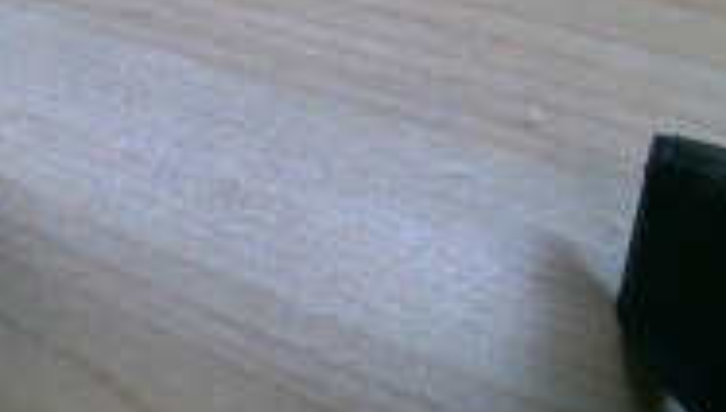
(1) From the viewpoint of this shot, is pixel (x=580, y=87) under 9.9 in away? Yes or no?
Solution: yes
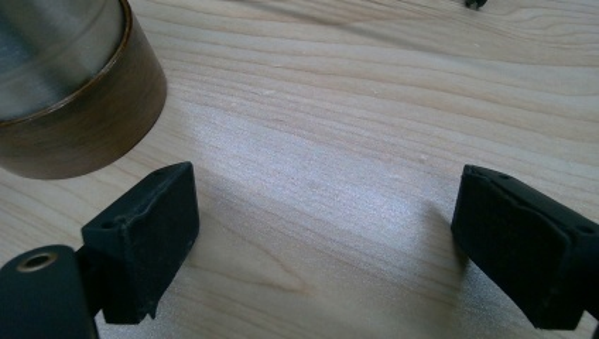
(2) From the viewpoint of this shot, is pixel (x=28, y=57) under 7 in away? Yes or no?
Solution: yes
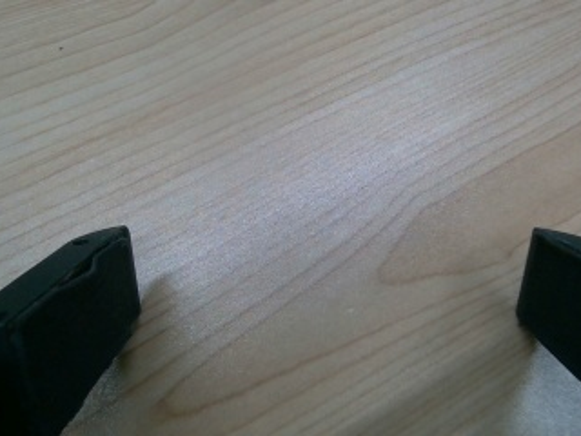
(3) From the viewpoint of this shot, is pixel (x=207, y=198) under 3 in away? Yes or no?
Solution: no
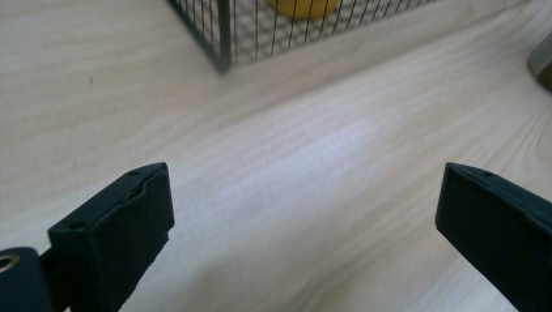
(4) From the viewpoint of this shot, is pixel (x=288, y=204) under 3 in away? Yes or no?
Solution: no
